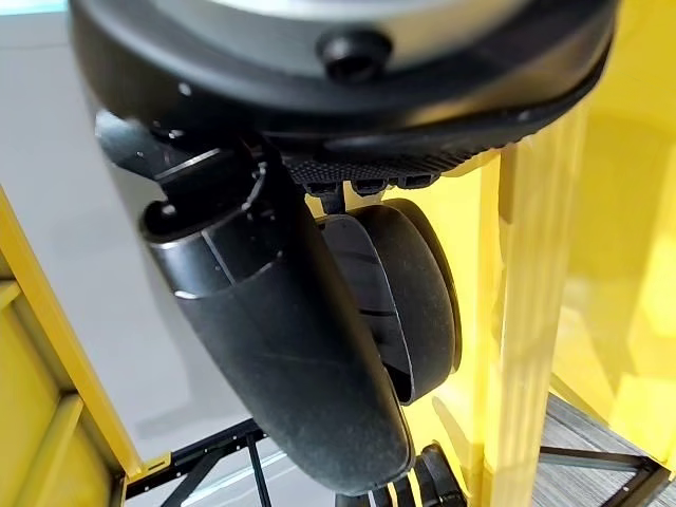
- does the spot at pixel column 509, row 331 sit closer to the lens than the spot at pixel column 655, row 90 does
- Yes
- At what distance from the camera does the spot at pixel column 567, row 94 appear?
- 5.4 centimetres
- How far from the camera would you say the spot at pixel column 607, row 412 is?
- 53.6 centimetres
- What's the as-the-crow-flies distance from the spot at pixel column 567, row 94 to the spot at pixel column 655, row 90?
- 47.8 centimetres
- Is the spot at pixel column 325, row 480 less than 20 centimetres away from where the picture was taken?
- Yes
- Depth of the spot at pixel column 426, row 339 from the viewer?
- 16.5 centimetres
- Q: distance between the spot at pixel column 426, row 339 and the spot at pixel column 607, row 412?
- 59.2 centimetres
